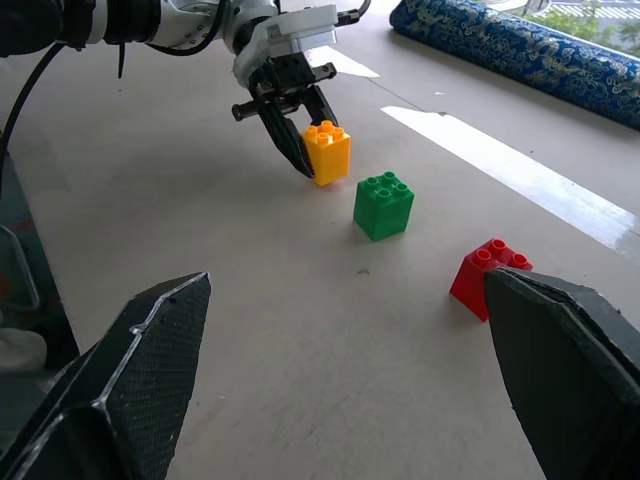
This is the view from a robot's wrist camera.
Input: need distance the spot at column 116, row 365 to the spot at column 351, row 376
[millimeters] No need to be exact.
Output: Roughly 184 mm.
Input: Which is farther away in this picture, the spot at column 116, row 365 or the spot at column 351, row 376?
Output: The spot at column 351, row 376 lies farther out.
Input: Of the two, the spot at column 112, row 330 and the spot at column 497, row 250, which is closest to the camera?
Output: I'd say the spot at column 112, row 330.
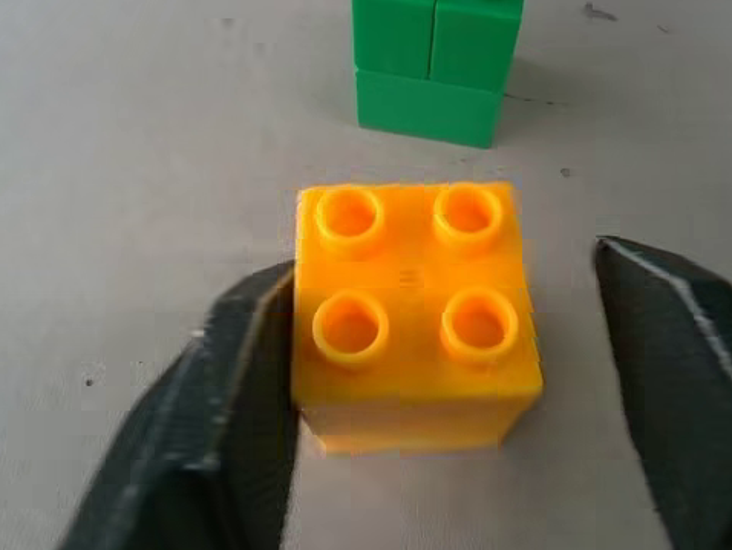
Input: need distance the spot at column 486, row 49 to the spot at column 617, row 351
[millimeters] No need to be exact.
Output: Roughly 61 mm.
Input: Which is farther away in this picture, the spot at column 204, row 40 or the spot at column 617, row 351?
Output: The spot at column 204, row 40 lies farther out.
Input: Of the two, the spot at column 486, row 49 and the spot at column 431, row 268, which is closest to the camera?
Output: I'd say the spot at column 431, row 268.
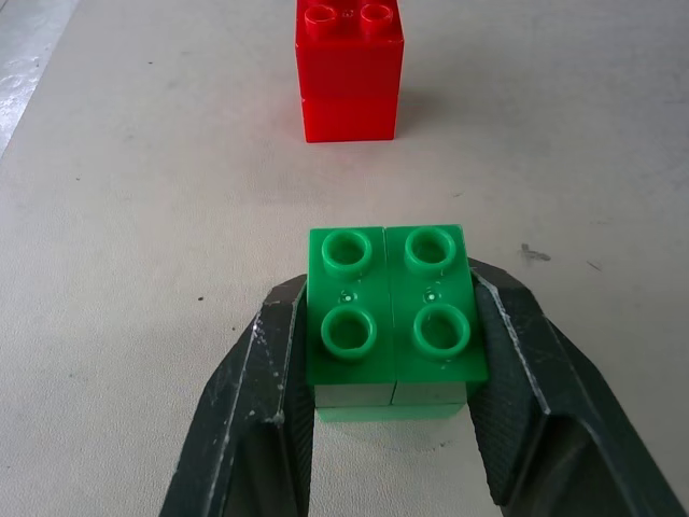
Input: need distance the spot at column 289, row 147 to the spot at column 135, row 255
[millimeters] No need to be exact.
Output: Roughly 63 mm.
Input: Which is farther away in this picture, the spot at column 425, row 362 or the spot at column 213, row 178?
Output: The spot at column 213, row 178 lies farther out.
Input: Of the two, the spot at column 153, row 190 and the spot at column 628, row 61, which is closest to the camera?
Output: I'd say the spot at column 153, row 190.
